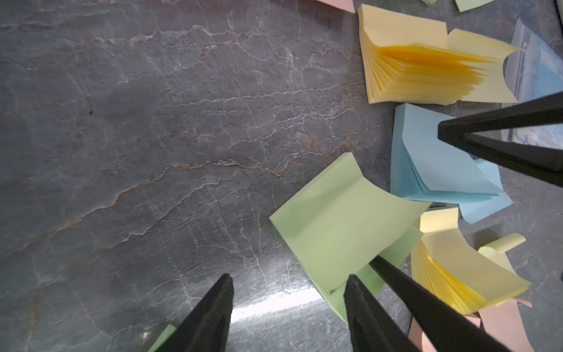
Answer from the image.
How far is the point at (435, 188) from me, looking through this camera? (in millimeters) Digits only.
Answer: 143
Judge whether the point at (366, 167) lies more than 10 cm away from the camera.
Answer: Yes
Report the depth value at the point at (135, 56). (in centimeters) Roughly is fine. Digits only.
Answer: 11
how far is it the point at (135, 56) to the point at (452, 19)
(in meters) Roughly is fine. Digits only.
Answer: 0.29
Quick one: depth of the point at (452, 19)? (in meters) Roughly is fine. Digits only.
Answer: 0.20
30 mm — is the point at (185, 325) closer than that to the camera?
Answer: No
